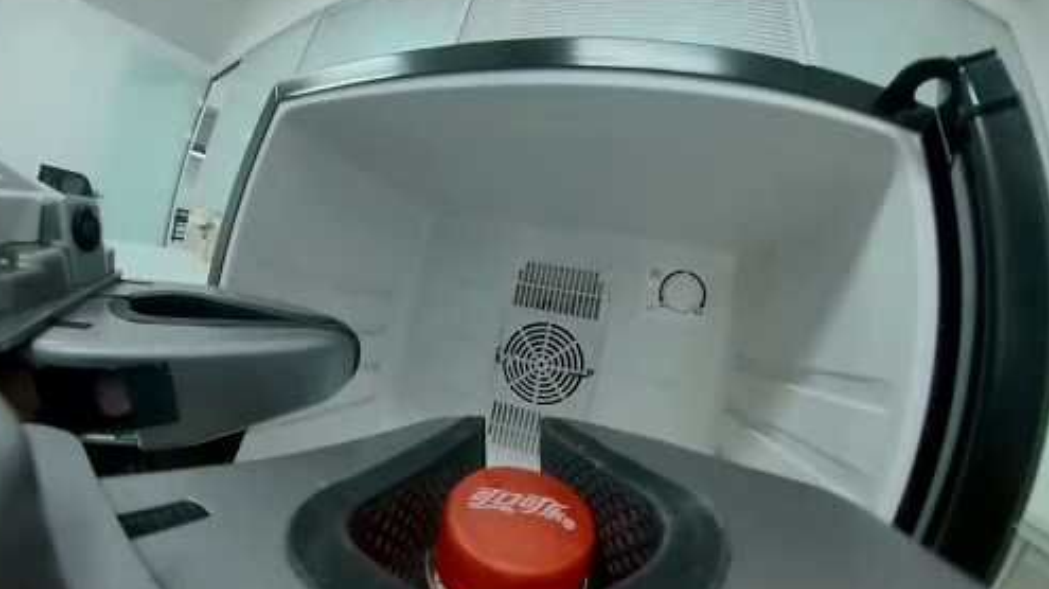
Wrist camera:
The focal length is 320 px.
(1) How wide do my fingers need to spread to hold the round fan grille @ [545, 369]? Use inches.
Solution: Around 3.4 in
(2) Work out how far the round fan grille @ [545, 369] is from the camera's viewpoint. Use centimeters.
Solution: Around 31.1 cm
